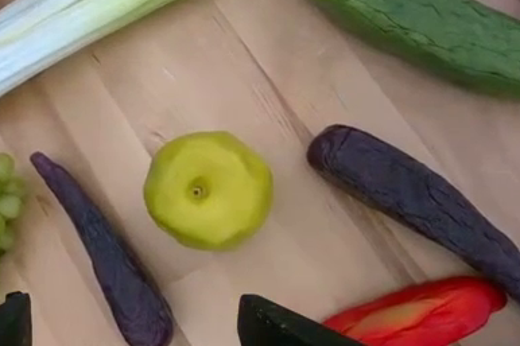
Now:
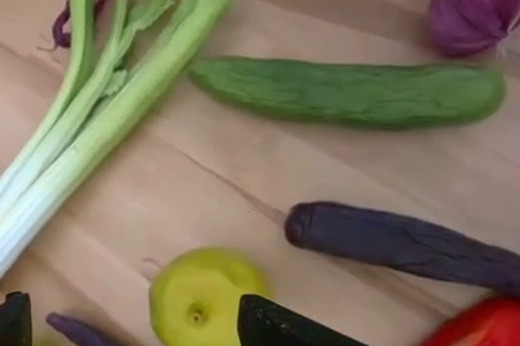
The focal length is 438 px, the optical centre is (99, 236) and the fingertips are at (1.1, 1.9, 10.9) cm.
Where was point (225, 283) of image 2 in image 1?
[239, 168]
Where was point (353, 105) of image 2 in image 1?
[442, 39]
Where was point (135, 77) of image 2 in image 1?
out of view
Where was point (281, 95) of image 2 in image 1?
[376, 2]
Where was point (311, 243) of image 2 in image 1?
[332, 164]
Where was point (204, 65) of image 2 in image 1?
out of view
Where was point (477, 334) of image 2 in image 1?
[437, 300]
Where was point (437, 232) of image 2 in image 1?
[454, 194]
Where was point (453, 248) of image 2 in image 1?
[461, 214]
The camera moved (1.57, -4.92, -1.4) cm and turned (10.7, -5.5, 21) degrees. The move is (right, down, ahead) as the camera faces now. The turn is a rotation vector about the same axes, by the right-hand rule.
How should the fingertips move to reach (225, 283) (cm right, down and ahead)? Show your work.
Match in image 1: (239, 168)
Lens distortion: small
With the camera's turn undone = (239, 168) rotated by (-10.7, 5.5, -21) degrees = (263, 194)
Shift in y = 194 − 283 = -89 px
Pixels from centre = 194 − 236 = -42 px
Depth = (focal length × move down − pixels from centre × move ahead) / shift = (438 × (-4.92) − (-42) × (-1.4)) / (-89) = (-2154.96 − 58.8) / (-89) = -2213.76 / (-89) = 24.9 cm
Right of the camera = (x − centre x) × depth / focal length = (225 − 99) × 24.9 / 438 = 7.2 cm
Down from the camera = (y − centre y) × depth / focal length = (283 − 236) × 24.9 / 438 = 2.7 cm
Offset = (right, down, depth) − fingertips = (7.2, 2.7, 24.9) − (1.1, 1.9, 10.9) = (6.1, 0.8, 14.0) cm
If I closed now, would that point be between the fingertips? no
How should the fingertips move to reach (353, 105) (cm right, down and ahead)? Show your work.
Match in image 1: (442, 39)
Lens distortion: small
With the camera's turn undone = (442, 39) rotated by (-10.7, 5.5, -21) degrees = (399, 7)
Shift in y = 7 − 105 = -98 px
Pixels from centre = 7 − 236 = -229 px
Depth = (focal length × move down − pixels from centre × move ahead) / shift = (438 × (-4.92) − (-229) × (-1.4)) / (-98) = (-2154.96 − 320.6) / (-98) = -2475.56 / (-98) = 25.3 cm
Right of the camera ≈ 14.9 cm
Down from the camera ≈ -7.6 cm
Offset = (right, down, depth) − fingertips = (14.9, -7.6, 25.3) − (1.1, 1.9, 10.9) = (13.8, -9.5, 14.4) cm
If I closed now, would that point be between the fingertips? no
